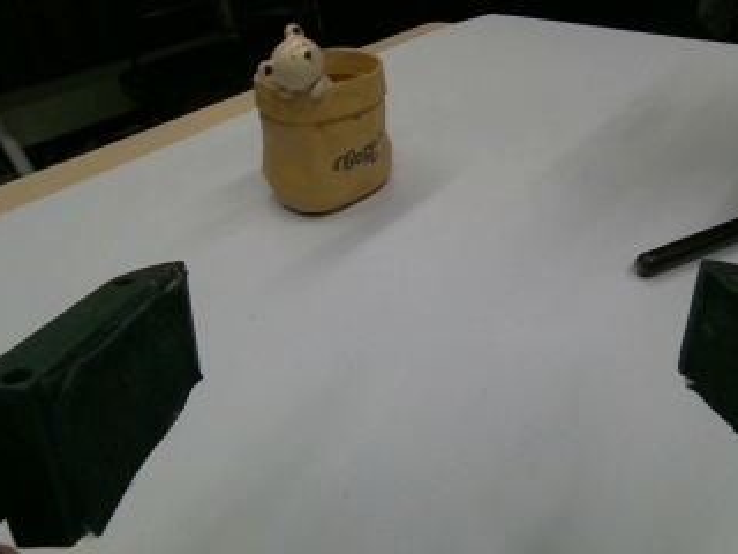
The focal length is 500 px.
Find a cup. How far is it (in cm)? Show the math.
Location: (324, 130)
Edges: (316, 45), (330, 210)
Size in the image = √((330 - 316)² + (210 - 45)²) = 166 px
Actual size ≈ 9.3 cm
Depth = focal length × actual size / size in the image = 500 × 9.3 / 166 = 28.0 cm
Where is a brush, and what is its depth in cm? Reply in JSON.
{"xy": [736, 227], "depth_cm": 25.9}
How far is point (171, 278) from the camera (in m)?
0.085
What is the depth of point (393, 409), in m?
0.197
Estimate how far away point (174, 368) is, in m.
0.085
